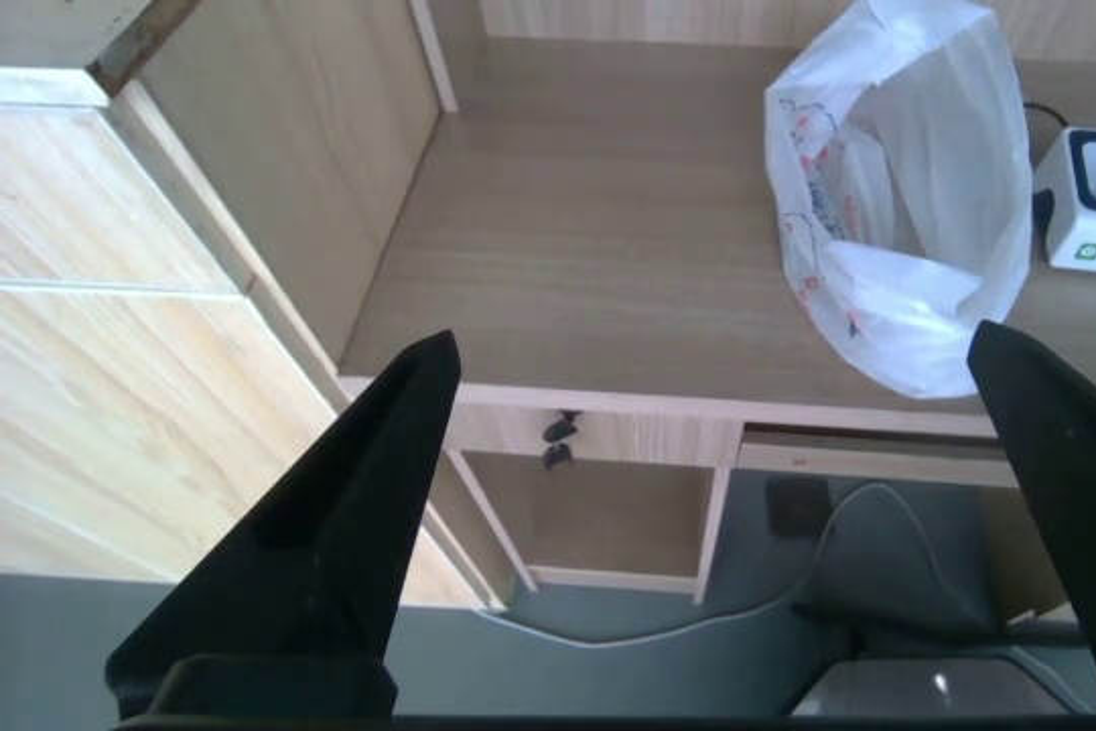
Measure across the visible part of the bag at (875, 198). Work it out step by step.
Actual size ≈ 18.4 cm
Endpoints: (776, 198), (1030, 198)
Apparent size = 1030 - 776 = 254 px
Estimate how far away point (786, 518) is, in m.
1.213
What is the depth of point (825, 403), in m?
0.510
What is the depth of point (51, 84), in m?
0.304
